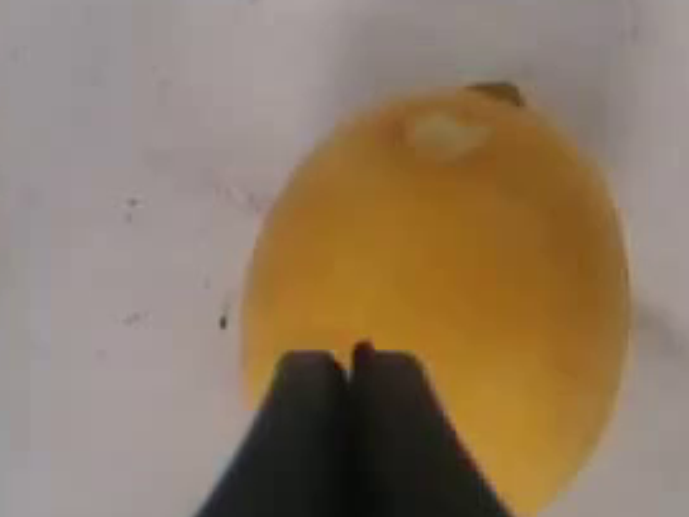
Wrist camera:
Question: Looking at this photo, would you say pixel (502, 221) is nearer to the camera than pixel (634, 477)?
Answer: yes

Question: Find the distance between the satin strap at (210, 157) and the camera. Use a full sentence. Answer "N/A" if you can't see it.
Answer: N/A

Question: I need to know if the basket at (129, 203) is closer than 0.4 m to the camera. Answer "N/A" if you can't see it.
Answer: N/A

